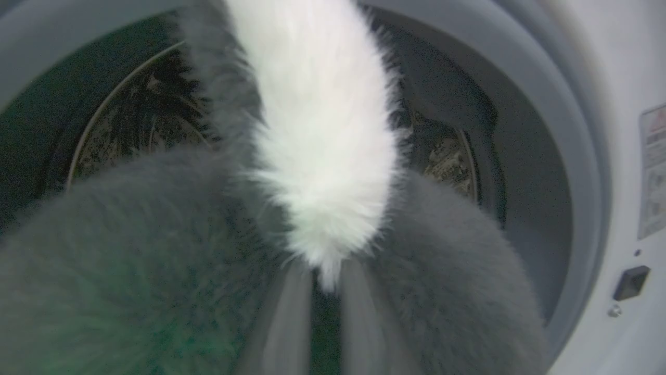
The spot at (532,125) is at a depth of 11.0 cm.
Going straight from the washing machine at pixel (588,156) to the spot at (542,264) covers 6.9 cm.
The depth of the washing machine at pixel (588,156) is 11.0 cm.
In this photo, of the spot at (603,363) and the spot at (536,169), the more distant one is the spot at (603,363).
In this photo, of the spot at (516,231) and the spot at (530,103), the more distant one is the spot at (516,231).
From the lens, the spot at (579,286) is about 13.7 cm away.
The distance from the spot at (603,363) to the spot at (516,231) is 13.7 cm.
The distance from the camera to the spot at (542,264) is 14.4 cm.
